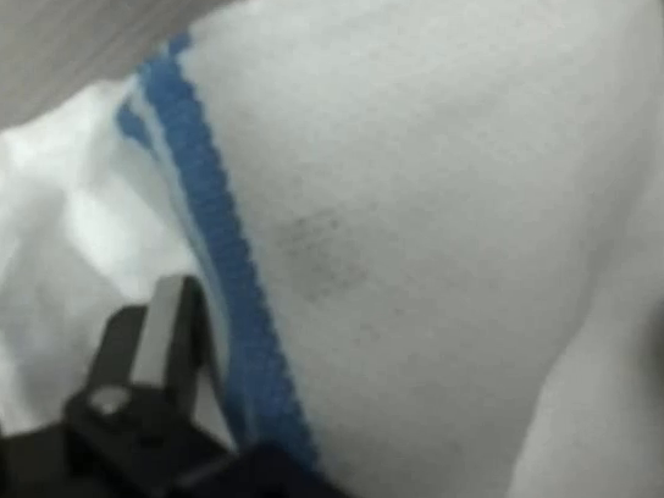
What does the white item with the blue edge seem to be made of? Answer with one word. Fabric
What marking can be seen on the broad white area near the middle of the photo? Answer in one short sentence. There is a faint grey smudge made up of small dark specks.
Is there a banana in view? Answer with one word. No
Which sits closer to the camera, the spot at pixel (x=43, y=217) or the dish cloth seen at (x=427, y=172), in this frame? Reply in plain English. Of the spot at pixel (x=43, y=217) and the dish cloth seen at (x=427, y=172), nearest the camera position is the dish cloth seen at (x=427, y=172).
